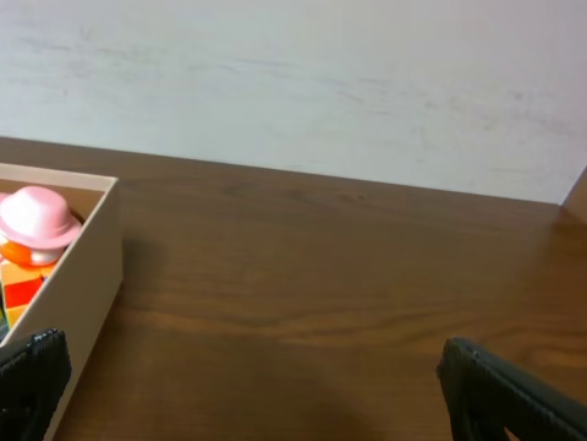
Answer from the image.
Operator: Along the viewing direction, how far away is the spot at pixel x=314, y=69? Give it in mm. Number only.
Robot: 560
Operator: Can you tell if the spot at pixel x=454, y=76 is more than 240 mm away from the camera?
Robot: yes
Operator: what is distance of the spot at pixel x=406, y=205 to the camera
Give it in mm. Number only.
Robot: 596
